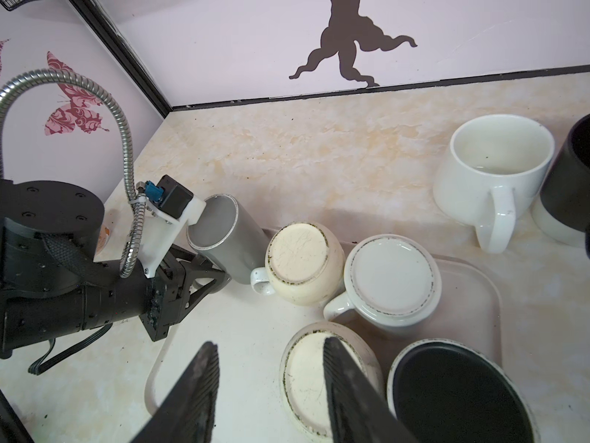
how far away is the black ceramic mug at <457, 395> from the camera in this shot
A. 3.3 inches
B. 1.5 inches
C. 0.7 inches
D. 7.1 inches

D

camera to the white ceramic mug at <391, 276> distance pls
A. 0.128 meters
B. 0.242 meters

B

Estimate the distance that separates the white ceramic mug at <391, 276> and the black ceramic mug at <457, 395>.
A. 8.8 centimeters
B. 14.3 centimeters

A

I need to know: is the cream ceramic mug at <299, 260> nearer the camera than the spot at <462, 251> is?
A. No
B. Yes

B

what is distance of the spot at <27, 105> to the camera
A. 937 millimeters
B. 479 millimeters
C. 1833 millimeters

B

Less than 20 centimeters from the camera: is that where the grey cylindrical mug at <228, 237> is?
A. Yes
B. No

B

